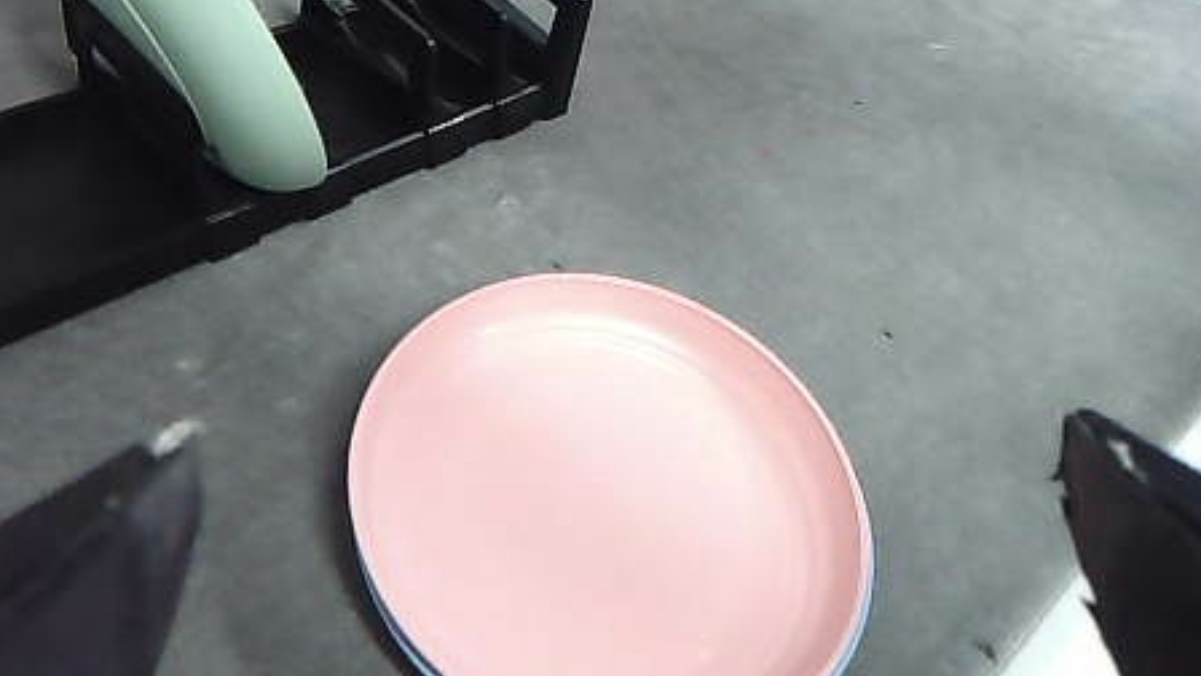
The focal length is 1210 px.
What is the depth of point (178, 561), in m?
0.119
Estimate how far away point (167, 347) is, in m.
0.501
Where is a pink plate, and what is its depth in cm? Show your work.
Position in the image: (609, 521)
Opposite edges: (366, 395), (857, 641)
Size in pixels = sqrt((857 - 366)^2 + (641 - 395)^2) = 549 px
Actual size ≈ 20.3 cm
Distance from the camera = focal length * actual size / size in pixels = 1210 * 20.3 / 549 = 44.7 cm
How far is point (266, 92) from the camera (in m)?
0.454
